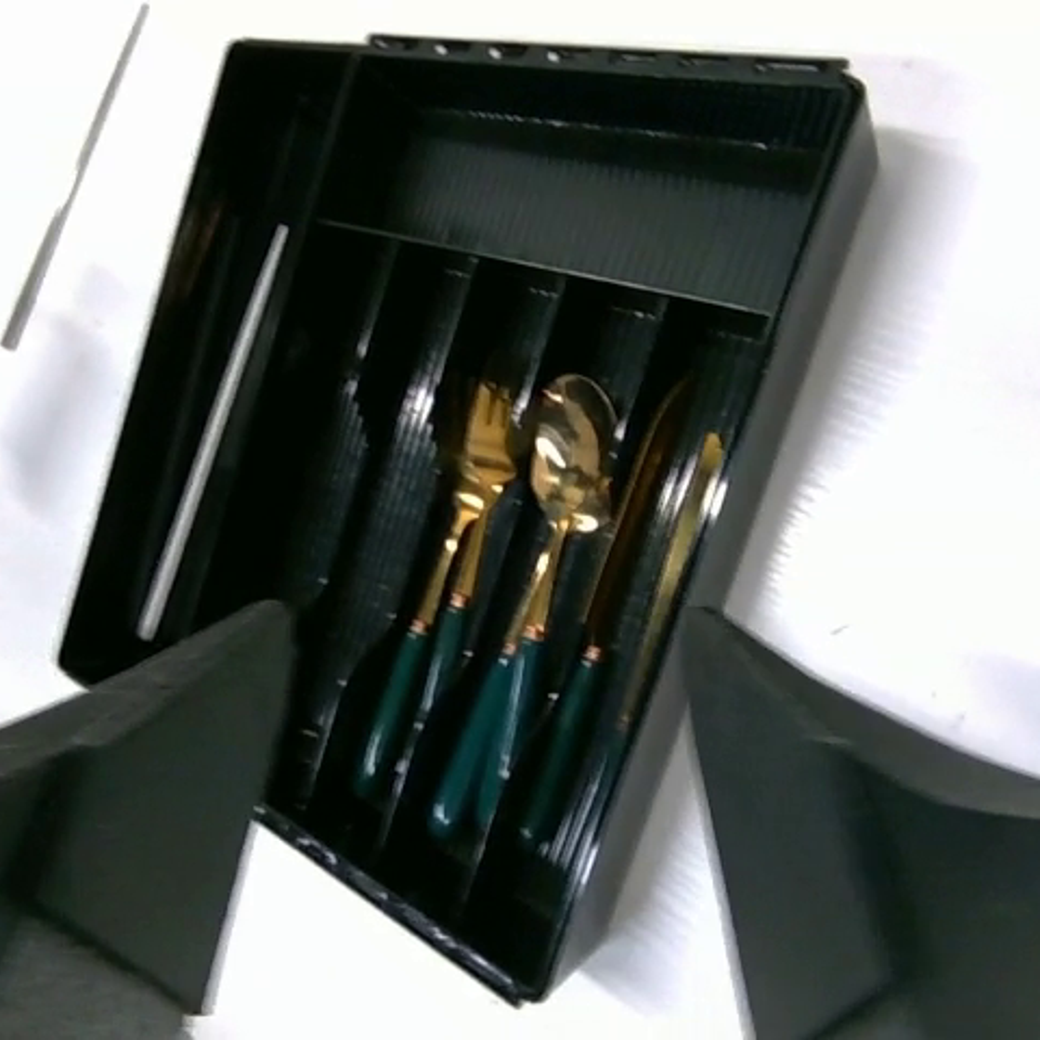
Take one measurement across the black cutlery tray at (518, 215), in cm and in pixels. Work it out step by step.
Actual size ≈ 32.9 cm
Edges: (295, 846), (573, 48)
Size in pixels = sqrt((573 - 295)^2 + (846 - 48)^2) = 845 px
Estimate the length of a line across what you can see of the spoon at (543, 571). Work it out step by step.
Actual size ≈ 18.0 cm
Edges: (479, 822), (592, 381)
Size in pixels = sqrt((592 - 479)^2 + (822 - 381)^2) = 455 px
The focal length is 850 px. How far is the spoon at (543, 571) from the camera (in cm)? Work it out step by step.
Distance = focal length * actual size / size in pixels = 850 * 18.0 / 455 = 33.6 cm
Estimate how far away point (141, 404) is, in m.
0.424
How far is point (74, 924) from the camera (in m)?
0.079
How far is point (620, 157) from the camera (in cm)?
34.9
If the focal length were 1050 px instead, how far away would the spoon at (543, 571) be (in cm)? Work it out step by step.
Distance = focal length * actual size / size in pixels = 1050 * 18.0 / 455 = 41.5 cm
